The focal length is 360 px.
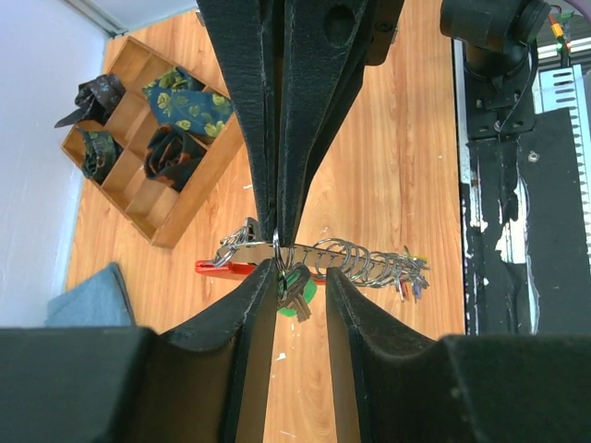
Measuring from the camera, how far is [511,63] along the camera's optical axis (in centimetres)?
39.9

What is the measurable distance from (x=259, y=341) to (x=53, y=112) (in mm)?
828

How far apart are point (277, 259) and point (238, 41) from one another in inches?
3.10

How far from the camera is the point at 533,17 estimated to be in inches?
12.52

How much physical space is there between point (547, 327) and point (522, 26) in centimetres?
29.3

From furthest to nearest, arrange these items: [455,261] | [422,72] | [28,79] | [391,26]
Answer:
[28,79], [422,72], [455,261], [391,26]

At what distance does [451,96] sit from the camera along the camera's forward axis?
45.5 centimetres

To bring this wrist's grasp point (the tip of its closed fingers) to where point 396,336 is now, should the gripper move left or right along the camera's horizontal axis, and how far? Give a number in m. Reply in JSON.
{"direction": "right", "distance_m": 0.021}

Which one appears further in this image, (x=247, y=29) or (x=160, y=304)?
(x=160, y=304)

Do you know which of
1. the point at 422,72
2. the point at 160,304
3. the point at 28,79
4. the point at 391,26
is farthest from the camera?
the point at 28,79

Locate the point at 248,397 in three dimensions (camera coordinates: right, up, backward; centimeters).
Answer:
(-1.1, -3.6, -7.6)

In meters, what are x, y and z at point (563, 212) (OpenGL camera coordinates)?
(0.279, 0.013, -0.378)

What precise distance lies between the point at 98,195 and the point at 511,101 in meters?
0.710

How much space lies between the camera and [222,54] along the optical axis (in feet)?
0.323

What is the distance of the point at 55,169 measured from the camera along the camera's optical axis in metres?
0.709

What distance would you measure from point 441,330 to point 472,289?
0.058 meters

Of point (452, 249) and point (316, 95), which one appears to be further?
point (452, 249)

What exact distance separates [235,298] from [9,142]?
2.485 ft

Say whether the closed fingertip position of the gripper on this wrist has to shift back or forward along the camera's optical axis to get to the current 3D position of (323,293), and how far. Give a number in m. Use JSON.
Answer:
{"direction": "forward", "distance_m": 0.324}

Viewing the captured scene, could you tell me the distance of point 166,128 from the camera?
0.557 meters

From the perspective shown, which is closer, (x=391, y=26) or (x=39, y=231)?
(x=391, y=26)

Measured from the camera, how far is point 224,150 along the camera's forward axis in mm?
560

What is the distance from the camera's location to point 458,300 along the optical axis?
0.406 m

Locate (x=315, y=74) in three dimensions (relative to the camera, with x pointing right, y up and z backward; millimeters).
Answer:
(4, 41, -99)

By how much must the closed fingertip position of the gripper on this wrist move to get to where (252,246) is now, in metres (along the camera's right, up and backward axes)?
(-0.019, 0.009, 0.000)

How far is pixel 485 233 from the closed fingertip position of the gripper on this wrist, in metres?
0.334

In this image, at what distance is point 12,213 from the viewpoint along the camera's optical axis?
639 mm
